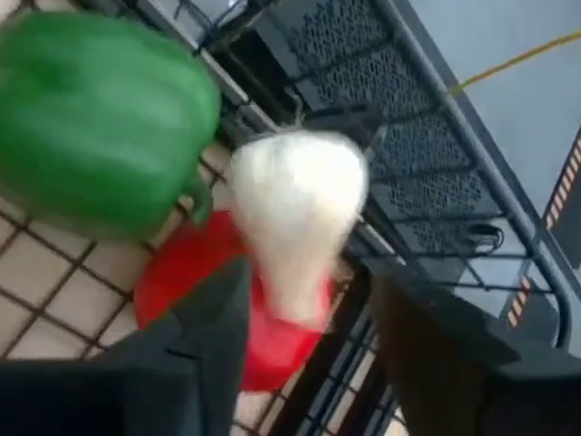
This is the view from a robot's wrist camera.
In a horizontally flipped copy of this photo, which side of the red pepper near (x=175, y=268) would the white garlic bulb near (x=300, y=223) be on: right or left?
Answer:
left
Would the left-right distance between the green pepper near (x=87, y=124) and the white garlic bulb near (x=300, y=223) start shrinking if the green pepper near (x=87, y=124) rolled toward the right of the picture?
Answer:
yes
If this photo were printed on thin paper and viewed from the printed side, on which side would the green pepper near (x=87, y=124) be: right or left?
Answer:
left
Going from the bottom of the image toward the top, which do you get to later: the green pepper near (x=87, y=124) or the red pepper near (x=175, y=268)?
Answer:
the green pepper
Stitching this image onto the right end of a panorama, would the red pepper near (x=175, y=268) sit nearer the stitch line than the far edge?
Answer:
yes
